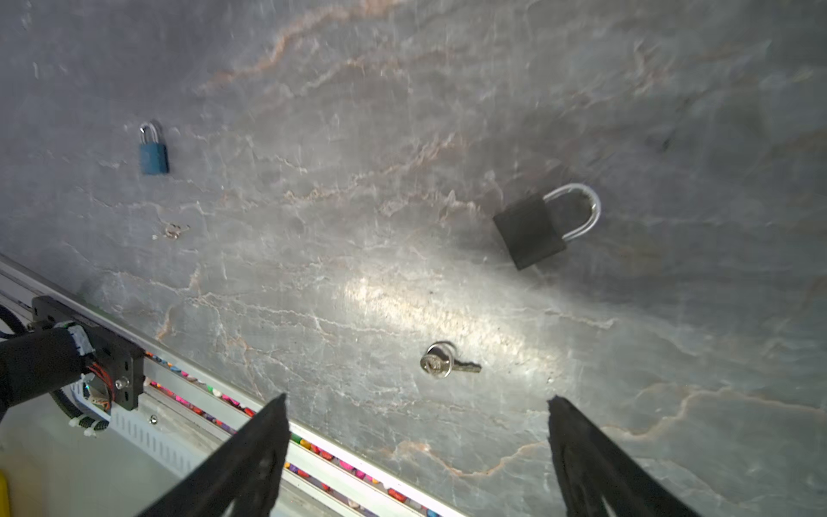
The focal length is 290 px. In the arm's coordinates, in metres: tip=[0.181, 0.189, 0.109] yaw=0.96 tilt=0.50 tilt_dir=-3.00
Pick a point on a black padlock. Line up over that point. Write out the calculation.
Black padlock: pixel (523, 223)
Where the gripper would land: (468, 316)
Offset right in the picture ≈ 0.031 m
Offset up in the picture ≈ 0.056 m
Picture right, in the arm's axes = (cos(yaw), sin(yaw)) = (cos(0.96), sin(0.96)) = (0.574, 0.819)
Picture up, in the arm's axes = (-sin(yaw), cos(yaw)) = (-0.819, 0.574)
Move = offset right * picture right + offset up * picture up = 0.031 * (0.574, 0.819) + 0.056 * (-0.819, 0.574) = (-0.028, 0.058) m
Goal = tip + move = (0.181, 0.189) + (-0.028, 0.058) = (0.153, 0.247) m
Length of the move = sqrt((-0.028)^2 + 0.058^2) = 0.064 m
Lined up to begin with (within 0.02 m)? 0.064 >= 0.02, so no
